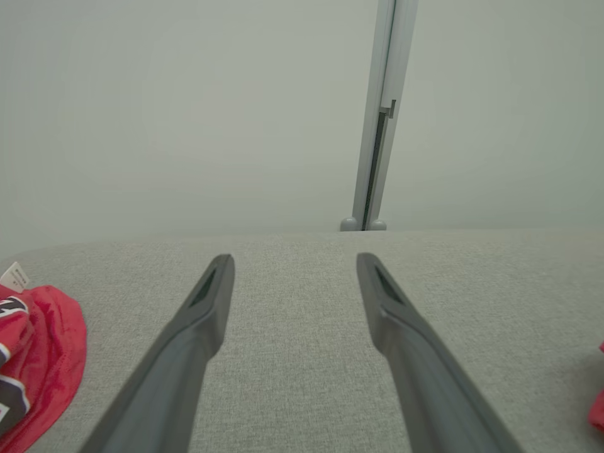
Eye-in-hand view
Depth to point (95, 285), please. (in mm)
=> The distance from the camera to point (95, 285) is 303 millimeters.
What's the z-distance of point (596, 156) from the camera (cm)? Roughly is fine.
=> From the lens, point (596, 156) is about 69 centimeters away.
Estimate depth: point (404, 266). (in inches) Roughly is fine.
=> Seen from the camera, point (404, 266) lies at a depth of 13 inches.
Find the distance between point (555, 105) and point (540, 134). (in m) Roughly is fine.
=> Measured in 3D, the distance from point (555, 105) to point (540, 134) is 0.06 meters.
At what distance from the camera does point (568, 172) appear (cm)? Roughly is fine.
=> Relative to the camera, point (568, 172) sits at a depth of 71 centimeters.
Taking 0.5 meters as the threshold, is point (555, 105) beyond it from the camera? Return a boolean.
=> True
